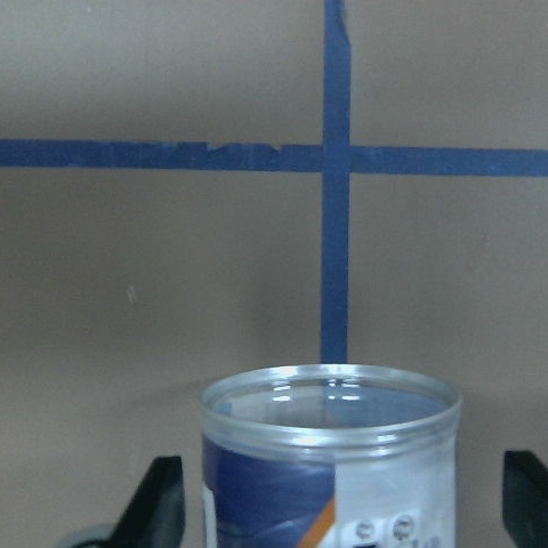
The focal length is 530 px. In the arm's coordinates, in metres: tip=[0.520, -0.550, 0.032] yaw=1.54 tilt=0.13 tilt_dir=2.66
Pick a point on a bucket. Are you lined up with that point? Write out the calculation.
Bucket: pixel (332, 458)
Where the gripper would land: (339, 466)
Offset right in the picture ~ -0.005 m
Offset up in the picture ~ 0.015 m
Picture right, in the arm's axes = (cos(yaw), sin(yaw)) = (cos(1.54), sin(1.54)) = (0.031, 1.000)
Picture up, in the arm's axes = (-sin(yaw), cos(yaw)) = (-1.000, 0.031)
Move = offset right * picture right + offset up * picture up = -0.005 * (0.031, 1.000) + 0.015 * (-1.000, 0.031) = (-0.015, -0.005) m
New position = tip + move = (0.520, -0.550) + (-0.015, -0.005) = (0.505, -0.555) m
Length of the move = sqrt((-0.015)**2 + (-0.005)**2) = 0.016 m
Lined up (within 0.02 m)? 0.016 < 0.02, so yes
